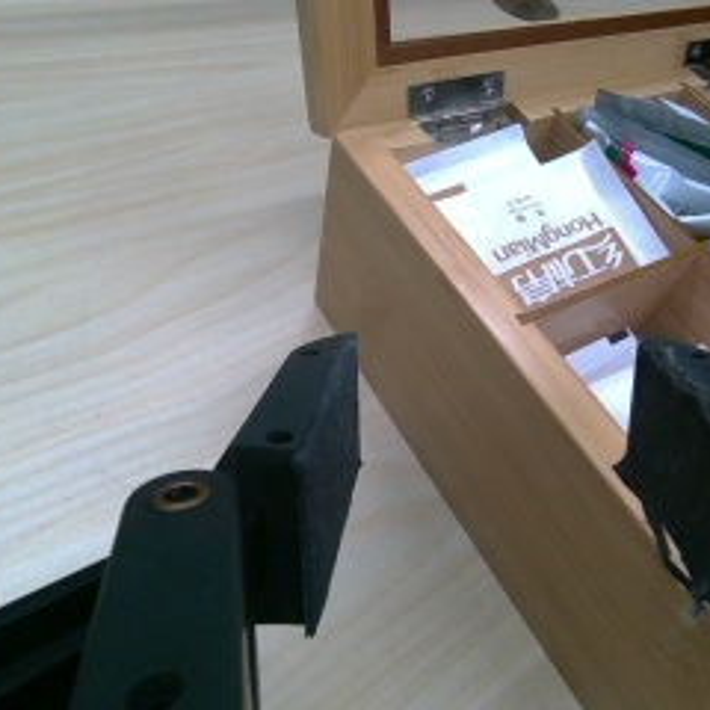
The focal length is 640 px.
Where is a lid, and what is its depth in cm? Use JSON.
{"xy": [380, 45], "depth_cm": 18.3}
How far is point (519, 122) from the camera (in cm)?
21.4
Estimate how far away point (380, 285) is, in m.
0.192
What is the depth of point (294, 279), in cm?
24.6
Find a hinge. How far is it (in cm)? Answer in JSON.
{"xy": [460, 105], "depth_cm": 20.6}
